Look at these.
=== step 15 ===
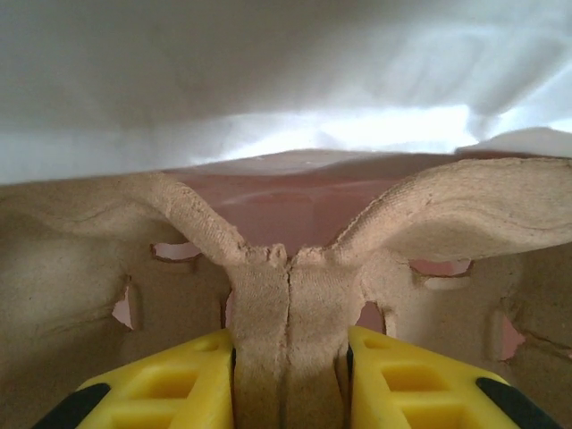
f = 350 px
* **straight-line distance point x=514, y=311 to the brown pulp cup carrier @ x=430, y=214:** 6.8 cm
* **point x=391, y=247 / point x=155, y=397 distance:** 6.7 cm
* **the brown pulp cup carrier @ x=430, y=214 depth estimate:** 7.5 cm
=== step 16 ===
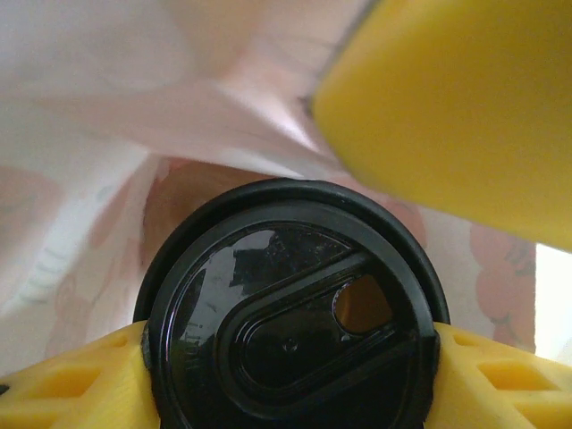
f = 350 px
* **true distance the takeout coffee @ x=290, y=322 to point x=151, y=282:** 3.8 cm
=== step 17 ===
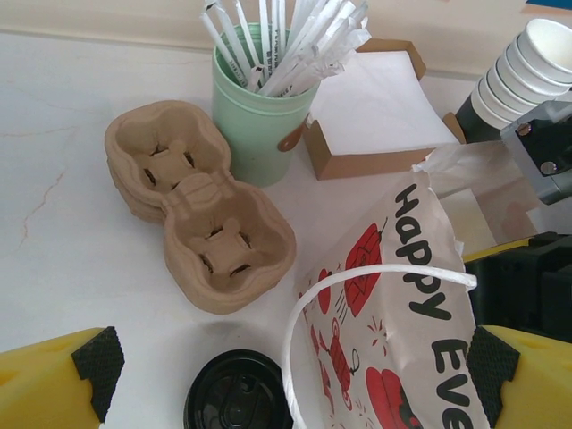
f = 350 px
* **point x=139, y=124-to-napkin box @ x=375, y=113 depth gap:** 14.5 cm
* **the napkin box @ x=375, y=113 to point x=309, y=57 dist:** 24.7 cm
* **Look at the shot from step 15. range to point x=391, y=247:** 9.7 cm
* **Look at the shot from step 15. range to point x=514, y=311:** 11.5 cm
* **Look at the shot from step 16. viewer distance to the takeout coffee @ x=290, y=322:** 8.6 cm
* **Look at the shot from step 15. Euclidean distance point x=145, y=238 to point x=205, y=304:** 2.7 cm
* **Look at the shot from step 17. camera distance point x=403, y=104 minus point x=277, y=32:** 15.6 cm
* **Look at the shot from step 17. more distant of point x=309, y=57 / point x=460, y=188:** point x=309, y=57
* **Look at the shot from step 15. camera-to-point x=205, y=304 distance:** 10.8 cm
